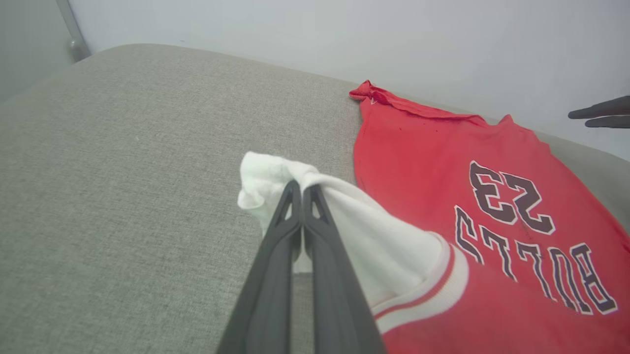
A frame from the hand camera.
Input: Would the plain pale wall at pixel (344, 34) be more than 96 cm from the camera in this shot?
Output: No
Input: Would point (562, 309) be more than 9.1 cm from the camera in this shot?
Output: Yes
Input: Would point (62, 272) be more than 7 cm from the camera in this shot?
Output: Yes
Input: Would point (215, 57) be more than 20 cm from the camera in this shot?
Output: Yes
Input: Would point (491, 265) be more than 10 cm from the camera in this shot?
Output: Yes
